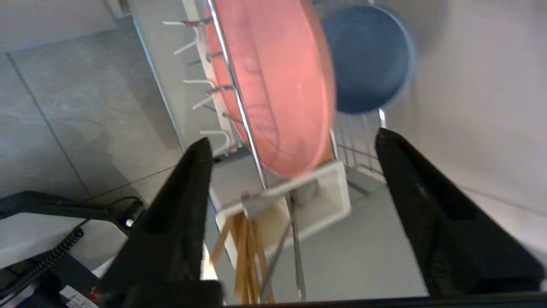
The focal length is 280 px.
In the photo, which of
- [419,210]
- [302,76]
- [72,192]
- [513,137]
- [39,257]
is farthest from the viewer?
[72,192]

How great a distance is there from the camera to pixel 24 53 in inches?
25.85

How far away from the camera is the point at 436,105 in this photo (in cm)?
39.7

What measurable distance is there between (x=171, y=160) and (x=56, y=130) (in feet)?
0.948

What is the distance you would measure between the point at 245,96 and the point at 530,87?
0.995 feet

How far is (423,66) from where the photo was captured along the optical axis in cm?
39.5

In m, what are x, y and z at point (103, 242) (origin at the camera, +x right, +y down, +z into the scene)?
(-0.348, 0.175, 0.569)

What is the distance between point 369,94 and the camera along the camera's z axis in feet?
1.058

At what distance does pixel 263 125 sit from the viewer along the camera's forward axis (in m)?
0.314

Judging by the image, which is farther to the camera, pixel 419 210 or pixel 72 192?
pixel 72 192

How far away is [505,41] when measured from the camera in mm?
294

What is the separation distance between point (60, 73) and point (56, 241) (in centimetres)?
41.6

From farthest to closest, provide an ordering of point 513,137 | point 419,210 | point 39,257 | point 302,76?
1. point 39,257
2. point 513,137
3. point 302,76
4. point 419,210

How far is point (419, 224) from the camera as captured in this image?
8.8 centimetres

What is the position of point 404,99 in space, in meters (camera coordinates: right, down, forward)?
(0.211, -0.093, 0.447)

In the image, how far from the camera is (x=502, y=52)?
0.988ft

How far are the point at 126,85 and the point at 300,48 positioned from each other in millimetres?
677

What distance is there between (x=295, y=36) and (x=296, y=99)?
0.054 metres

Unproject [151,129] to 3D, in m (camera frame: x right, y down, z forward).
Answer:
(-0.344, -0.079, 0.788)

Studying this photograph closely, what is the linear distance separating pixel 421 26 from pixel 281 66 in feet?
0.810

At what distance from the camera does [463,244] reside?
0.069 m

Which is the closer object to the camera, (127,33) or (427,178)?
(427,178)

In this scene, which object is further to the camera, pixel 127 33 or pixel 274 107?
pixel 127 33
